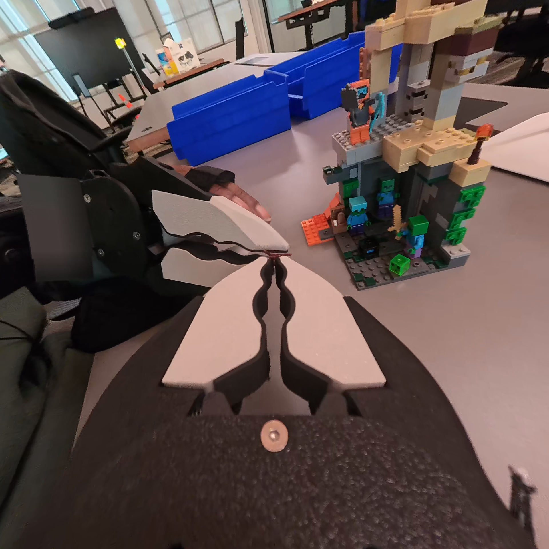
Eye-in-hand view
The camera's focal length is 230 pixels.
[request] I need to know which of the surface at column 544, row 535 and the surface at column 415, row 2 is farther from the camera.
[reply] The surface at column 415, row 2
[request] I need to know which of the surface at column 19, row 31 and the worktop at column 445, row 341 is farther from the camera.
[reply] The surface at column 19, row 31
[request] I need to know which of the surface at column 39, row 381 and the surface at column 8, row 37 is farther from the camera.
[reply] The surface at column 8, row 37
